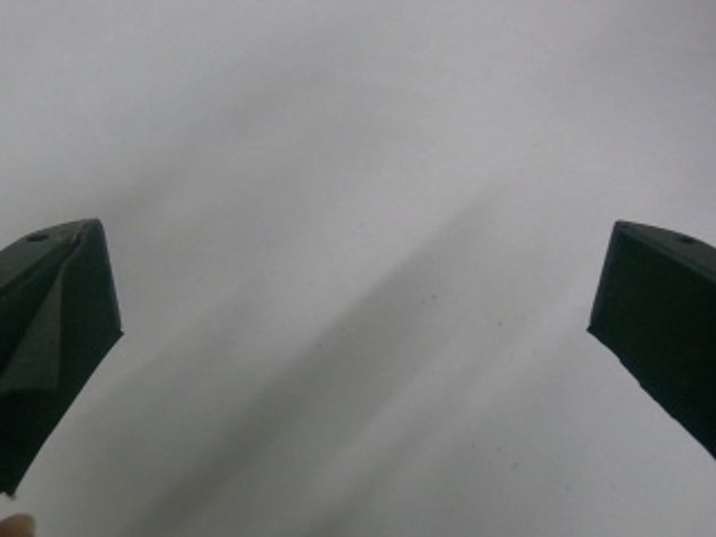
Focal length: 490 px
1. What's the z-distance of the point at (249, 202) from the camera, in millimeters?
133 mm.
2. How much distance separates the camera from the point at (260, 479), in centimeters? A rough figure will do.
12 cm.
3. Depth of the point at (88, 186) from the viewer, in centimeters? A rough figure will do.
12 cm.
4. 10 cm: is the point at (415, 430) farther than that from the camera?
Yep.
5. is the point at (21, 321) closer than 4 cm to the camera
Nope.
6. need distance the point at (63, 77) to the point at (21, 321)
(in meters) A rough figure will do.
0.10 m.
